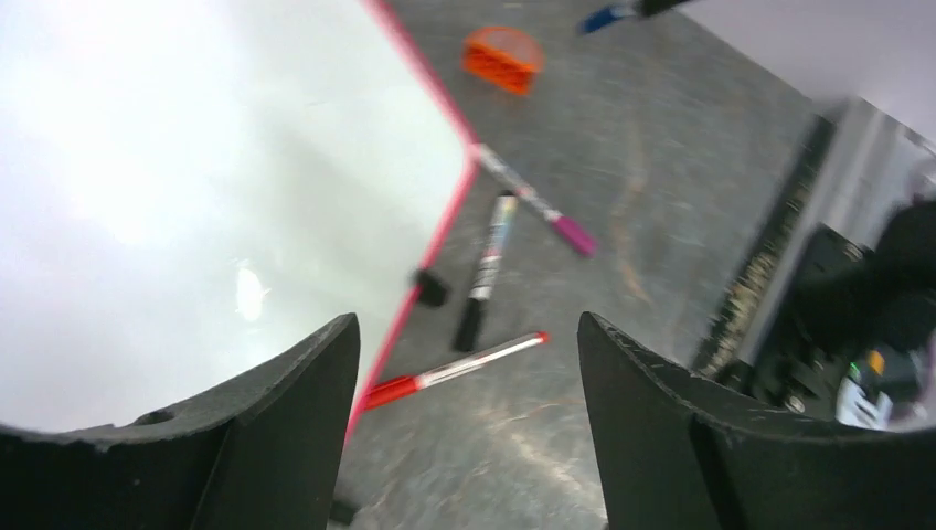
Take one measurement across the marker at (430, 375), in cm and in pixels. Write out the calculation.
Real size ≈ 13.7 cm
Opposite edges: (365, 400), (544, 332)
Size in pixels = √((544 - 365)² + (400 - 332)²) = 191 px
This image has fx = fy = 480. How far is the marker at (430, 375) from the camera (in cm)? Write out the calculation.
Distance from the camera = focal length · real size / size in pixels = 480 · 13.7 / 191 = 34.4 cm
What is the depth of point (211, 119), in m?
0.224
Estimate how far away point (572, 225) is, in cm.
39.6
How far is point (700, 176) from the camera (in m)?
0.455
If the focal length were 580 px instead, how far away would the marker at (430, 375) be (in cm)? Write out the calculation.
Distance from the camera = focal length · real size / size in pixels = 580 · 13.7 / 191 = 41.6 cm
